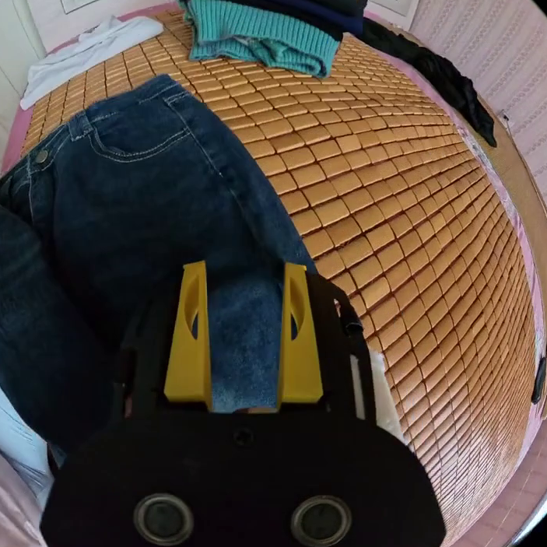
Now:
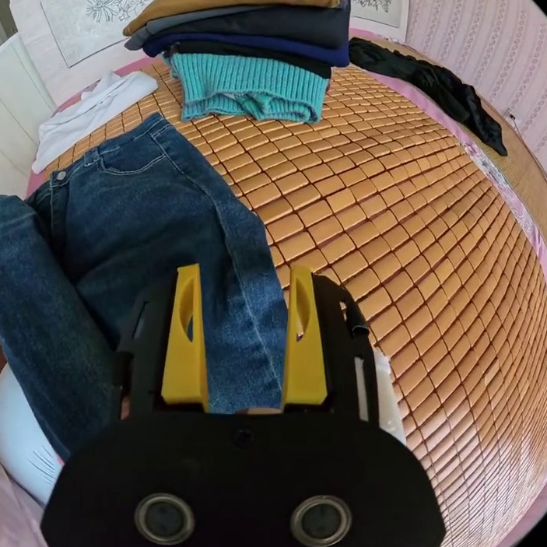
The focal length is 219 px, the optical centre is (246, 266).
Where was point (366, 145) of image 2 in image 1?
[370, 104]
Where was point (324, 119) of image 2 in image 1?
[331, 76]
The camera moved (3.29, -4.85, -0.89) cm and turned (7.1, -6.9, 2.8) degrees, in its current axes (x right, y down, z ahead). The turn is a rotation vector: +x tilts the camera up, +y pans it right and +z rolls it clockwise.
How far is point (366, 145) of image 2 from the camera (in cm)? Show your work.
Same point in image 1: (370, 104)
Lens distortion: too large to triangulate
Depth by eye: about 26.4 cm
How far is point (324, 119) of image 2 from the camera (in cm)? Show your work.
Same point in image 1: (331, 76)
Lens distortion: too large to triangulate
Depth by eye: about 29.0 cm
